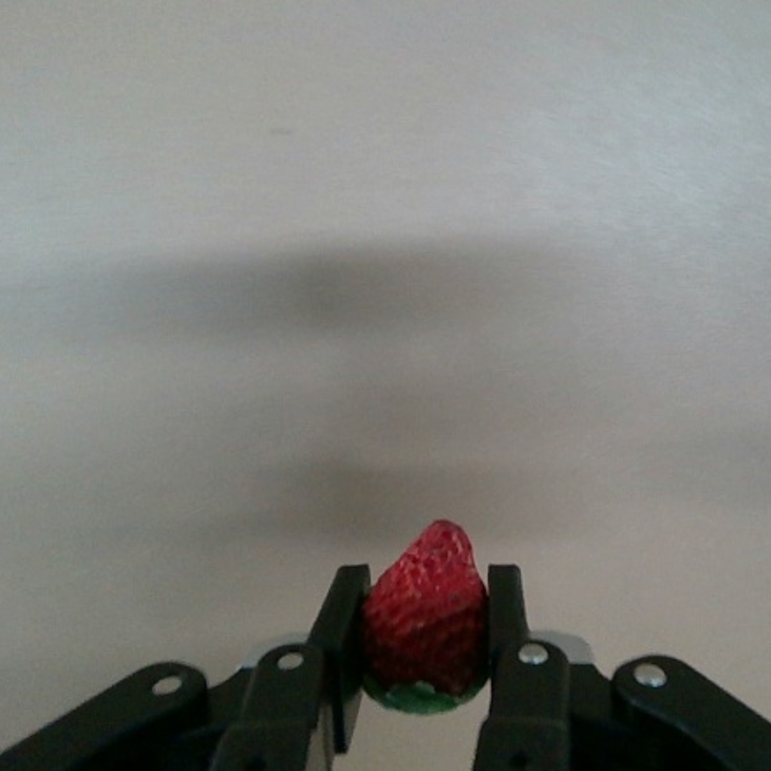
**Question:** With the gripper opened to 1 centimeter, will the red strawberry fit between the fingers?
**Answer:** Nope.

**Question:** What is the distance between the camera and the red strawberry, in centimeters?
**Answer:** 13.8

